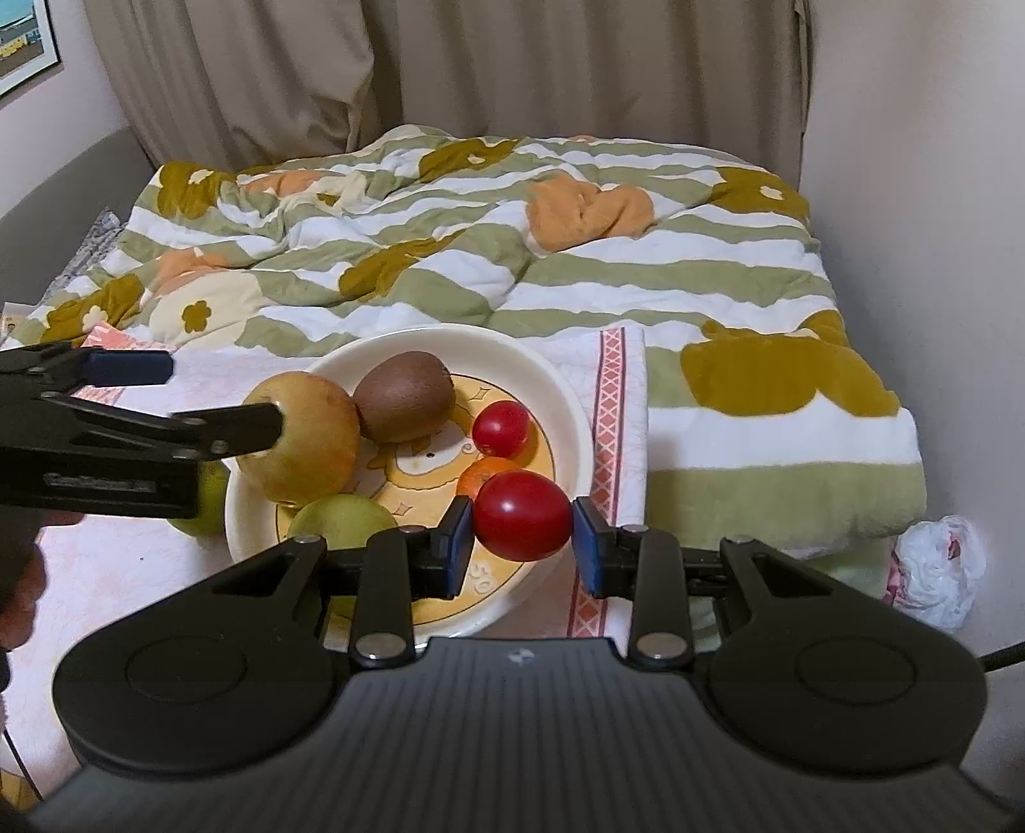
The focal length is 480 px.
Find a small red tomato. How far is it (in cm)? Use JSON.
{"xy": [521, 513], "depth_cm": 13.0}
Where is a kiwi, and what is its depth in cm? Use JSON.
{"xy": [403, 400], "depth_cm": 25.3}
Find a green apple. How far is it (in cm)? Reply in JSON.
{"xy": [215, 521], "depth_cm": 23.4}
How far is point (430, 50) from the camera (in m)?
1.034
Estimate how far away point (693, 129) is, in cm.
111.5
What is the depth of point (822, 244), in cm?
90.2
